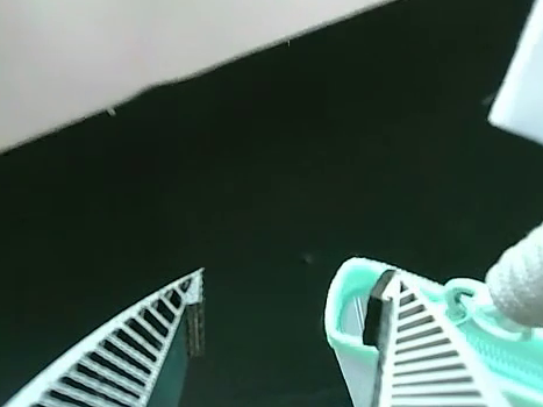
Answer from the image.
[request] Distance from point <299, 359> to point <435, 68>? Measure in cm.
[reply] Around 27cm
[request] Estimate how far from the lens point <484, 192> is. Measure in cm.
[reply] Around 40cm
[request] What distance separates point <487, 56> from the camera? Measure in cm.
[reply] Around 45cm
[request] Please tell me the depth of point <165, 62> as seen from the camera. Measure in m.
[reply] Around 0.45m
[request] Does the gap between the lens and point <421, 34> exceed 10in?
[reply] Yep
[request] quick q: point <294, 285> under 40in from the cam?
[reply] Yep
